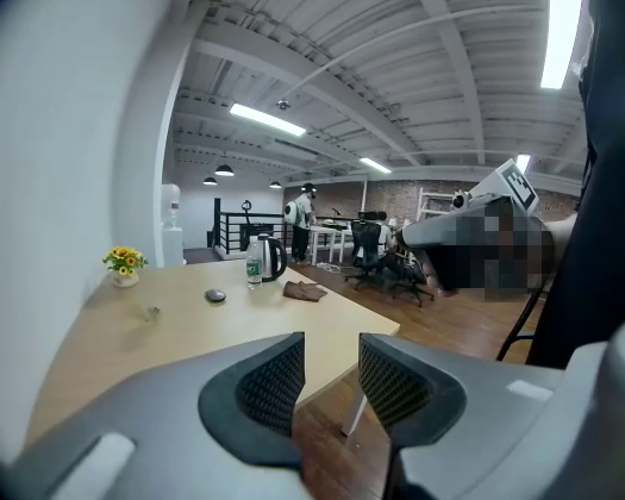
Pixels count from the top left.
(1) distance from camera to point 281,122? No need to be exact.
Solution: 2.20m
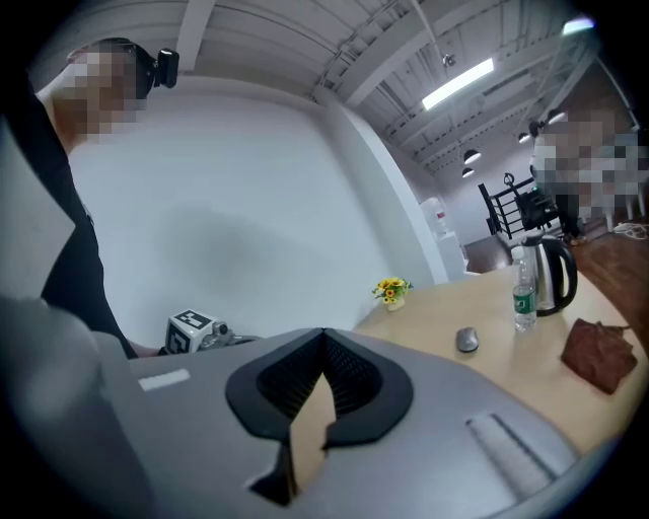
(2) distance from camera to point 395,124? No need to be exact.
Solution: 2.14m
